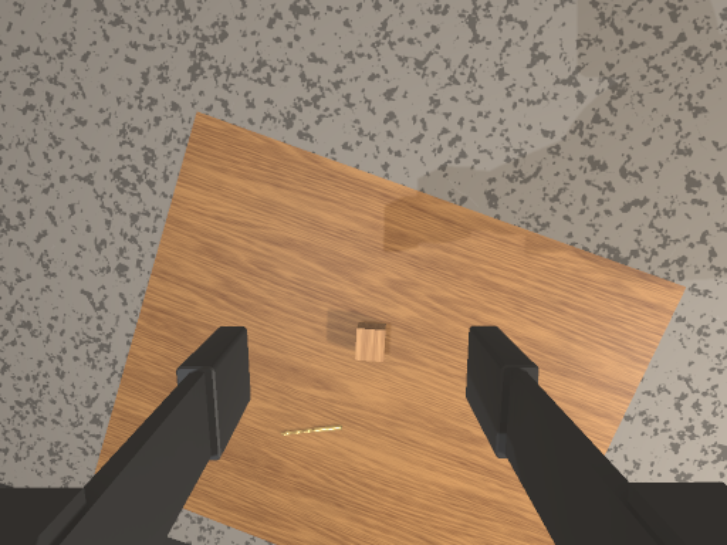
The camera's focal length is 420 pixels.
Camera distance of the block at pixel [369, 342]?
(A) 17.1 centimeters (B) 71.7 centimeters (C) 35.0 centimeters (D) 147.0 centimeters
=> (C)
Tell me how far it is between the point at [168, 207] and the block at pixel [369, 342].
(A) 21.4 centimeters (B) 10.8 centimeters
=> (A)
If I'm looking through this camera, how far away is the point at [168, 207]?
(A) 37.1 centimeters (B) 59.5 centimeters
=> (A)
